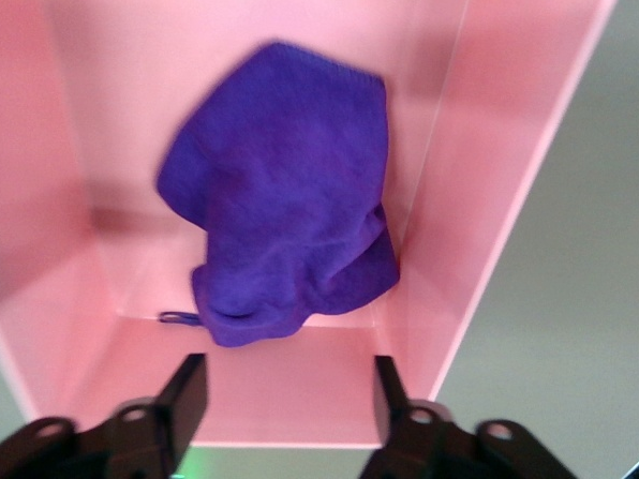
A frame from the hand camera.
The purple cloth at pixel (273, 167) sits 11.7 cm from the gripper's fingertips.
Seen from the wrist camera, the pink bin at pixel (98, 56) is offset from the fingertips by 11.0 cm to the left.
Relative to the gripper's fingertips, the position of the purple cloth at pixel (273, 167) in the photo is higher.
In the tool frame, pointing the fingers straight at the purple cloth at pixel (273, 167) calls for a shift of 1.5 cm to the left and 8.3 cm up.
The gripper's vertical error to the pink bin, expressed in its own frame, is 14.3 cm up.
